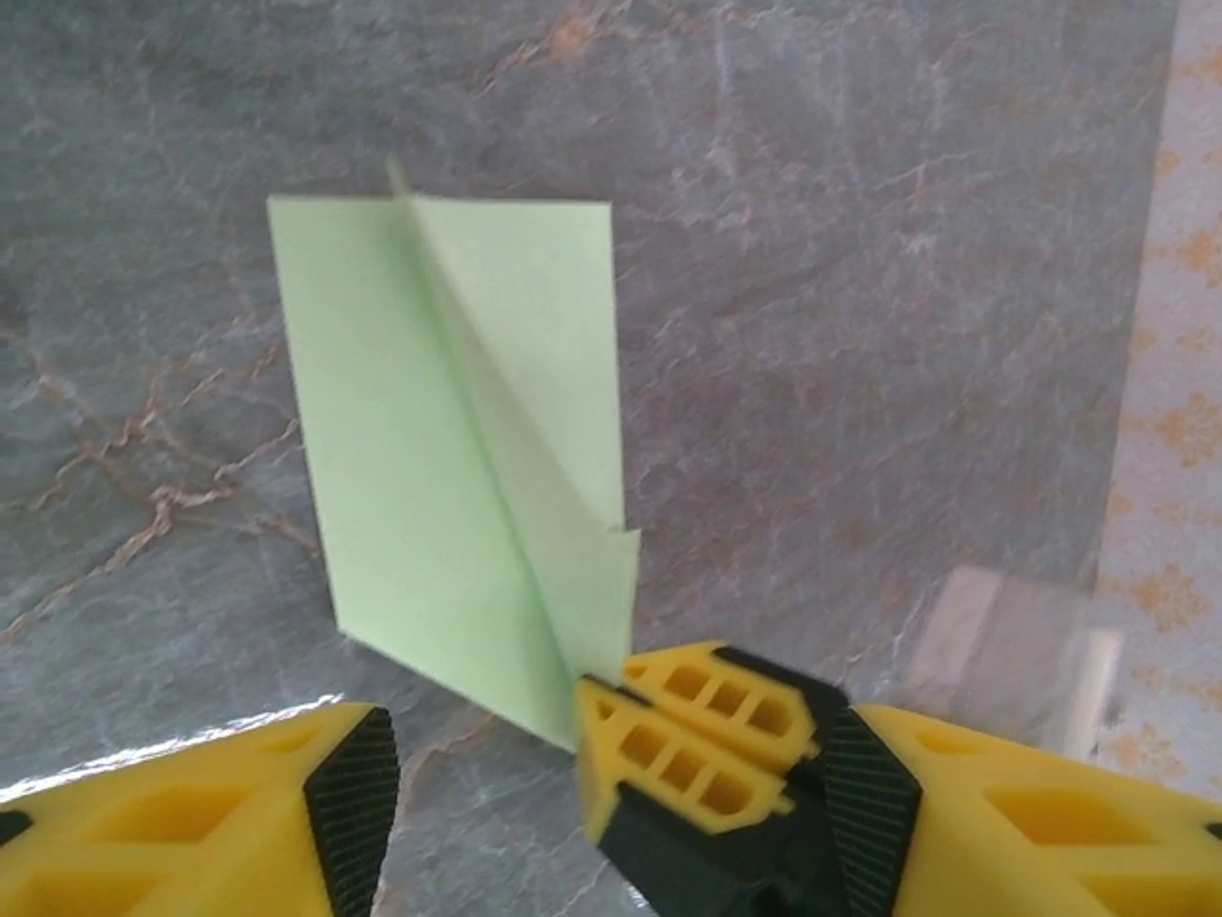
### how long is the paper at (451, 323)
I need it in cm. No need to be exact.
13 cm

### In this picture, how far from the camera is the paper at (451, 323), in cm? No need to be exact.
19 cm

